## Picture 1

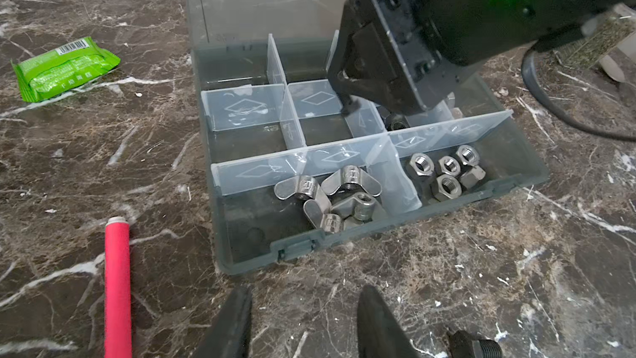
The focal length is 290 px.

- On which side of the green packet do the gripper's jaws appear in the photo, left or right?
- right
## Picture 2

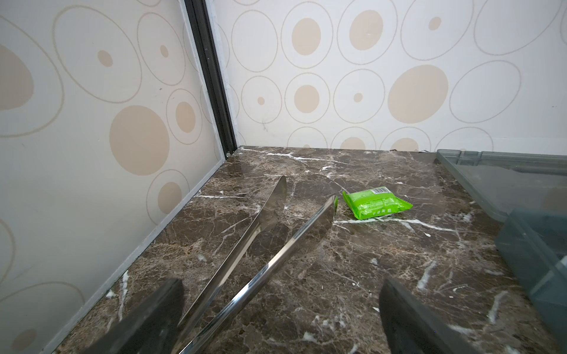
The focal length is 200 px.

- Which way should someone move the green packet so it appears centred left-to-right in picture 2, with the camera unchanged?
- left
